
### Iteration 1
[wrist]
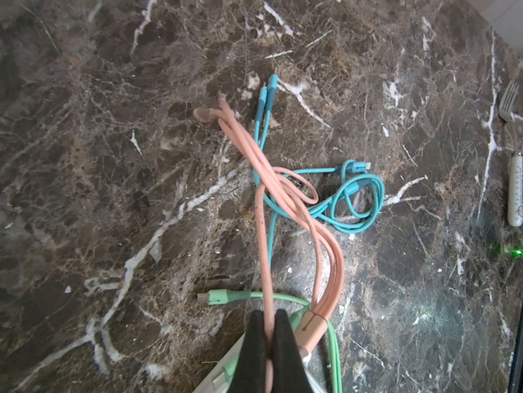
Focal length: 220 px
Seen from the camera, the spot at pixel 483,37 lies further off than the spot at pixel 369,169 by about 0.08 m.
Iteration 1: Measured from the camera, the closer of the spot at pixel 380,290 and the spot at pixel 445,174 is the spot at pixel 380,290.
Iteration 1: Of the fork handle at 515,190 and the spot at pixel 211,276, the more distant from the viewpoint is the fork handle at 515,190.

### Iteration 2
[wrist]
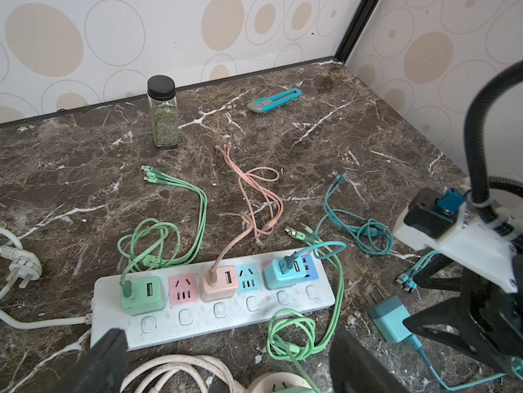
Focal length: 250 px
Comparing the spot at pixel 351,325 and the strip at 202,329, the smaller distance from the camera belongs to the strip at 202,329.
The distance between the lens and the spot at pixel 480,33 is 0.60 m.
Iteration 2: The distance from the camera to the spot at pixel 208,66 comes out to 0.58 m.

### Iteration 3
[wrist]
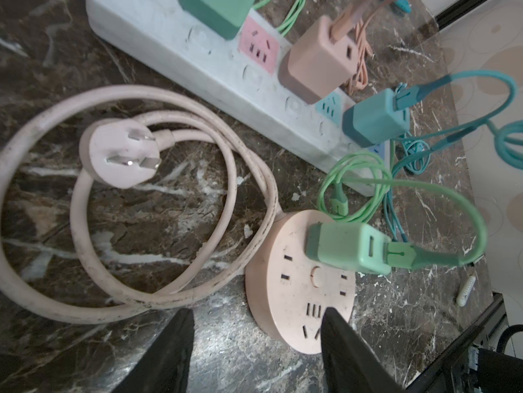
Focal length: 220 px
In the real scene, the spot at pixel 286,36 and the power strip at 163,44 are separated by 0.17 m, point to point.
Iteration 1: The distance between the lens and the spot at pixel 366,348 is 0.19 m.
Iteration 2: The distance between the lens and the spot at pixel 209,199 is 0.40 m.
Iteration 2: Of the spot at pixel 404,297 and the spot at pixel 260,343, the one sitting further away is the spot at pixel 404,297.
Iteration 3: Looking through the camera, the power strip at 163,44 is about 0.13 m away.
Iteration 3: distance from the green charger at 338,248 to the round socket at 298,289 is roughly 0.04 m
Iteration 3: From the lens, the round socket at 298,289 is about 0.16 m away.
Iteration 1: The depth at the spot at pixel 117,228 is 0.16 m.
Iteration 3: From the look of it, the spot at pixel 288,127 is 0.18 m from the camera.
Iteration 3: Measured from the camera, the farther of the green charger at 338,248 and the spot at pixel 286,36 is the spot at pixel 286,36.
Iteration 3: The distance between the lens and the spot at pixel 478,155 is 0.61 m.
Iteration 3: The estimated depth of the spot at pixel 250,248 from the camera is 0.15 m.
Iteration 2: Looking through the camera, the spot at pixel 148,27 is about 0.44 m away.
